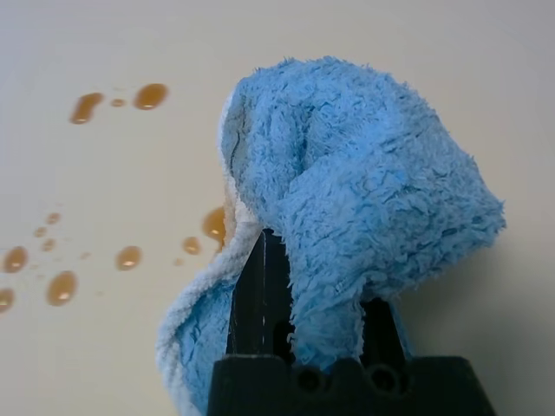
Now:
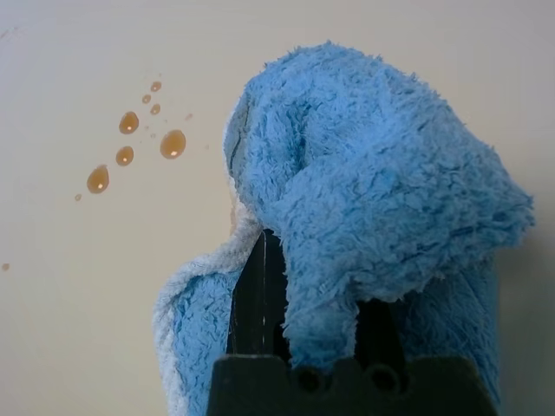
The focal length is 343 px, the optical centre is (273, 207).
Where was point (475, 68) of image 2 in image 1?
hidden
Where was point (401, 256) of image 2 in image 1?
moved
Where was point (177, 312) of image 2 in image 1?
moved
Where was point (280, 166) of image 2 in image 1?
moved
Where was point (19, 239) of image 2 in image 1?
out of view
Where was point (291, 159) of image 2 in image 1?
moved
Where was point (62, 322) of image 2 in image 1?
out of view
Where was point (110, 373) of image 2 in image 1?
out of view
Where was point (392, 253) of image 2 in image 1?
moved
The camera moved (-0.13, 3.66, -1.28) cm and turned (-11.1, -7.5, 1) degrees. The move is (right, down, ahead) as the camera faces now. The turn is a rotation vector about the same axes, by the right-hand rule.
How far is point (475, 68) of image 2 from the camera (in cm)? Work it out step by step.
In image 1: hidden, so can't triangulate
Depth by eye ≈ 14.3 cm
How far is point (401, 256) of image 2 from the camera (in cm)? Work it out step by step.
In image 1: it moved, so can't triangulate
Depth by eye ≈ 7.6 cm
